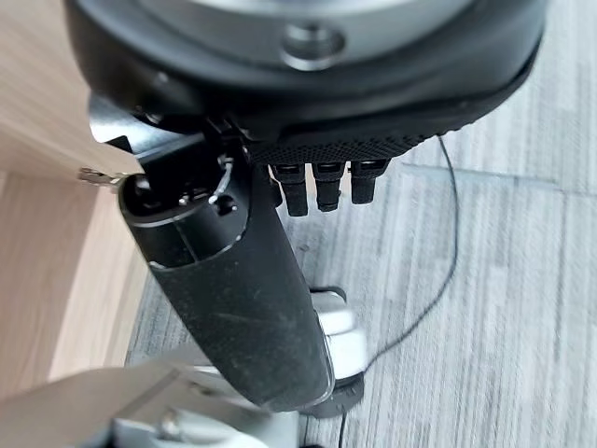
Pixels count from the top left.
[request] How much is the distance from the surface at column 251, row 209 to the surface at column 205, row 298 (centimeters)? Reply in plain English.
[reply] The surface at column 205, row 298 lies at a distance from the surface at column 251, row 209 of about 2.6 cm.
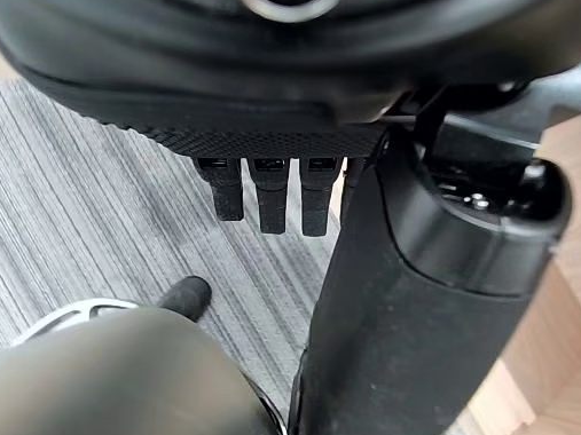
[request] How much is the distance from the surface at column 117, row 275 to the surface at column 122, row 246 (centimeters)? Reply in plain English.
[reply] The surface at column 122, row 246 lies at a distance from the surface at column 117, row 275 of about 4.7 cm.
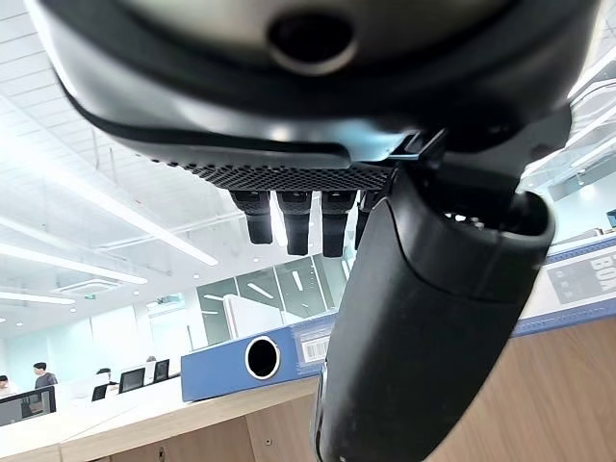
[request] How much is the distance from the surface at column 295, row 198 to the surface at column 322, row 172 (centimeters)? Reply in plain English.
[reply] The surface at column 322, row 172 lies at a distance from the surface at column 295, row 198 of about 5.1 cm.
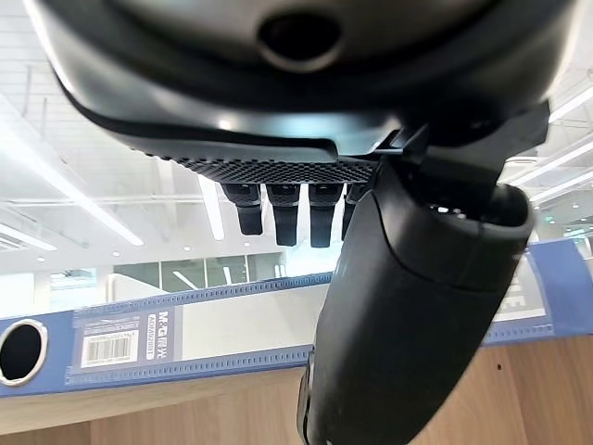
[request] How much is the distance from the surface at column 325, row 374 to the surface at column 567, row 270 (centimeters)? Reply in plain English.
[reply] The surface at column 567, row 270 lies at a distance from the surface at column 325, row 374 of about 13.7 cm.
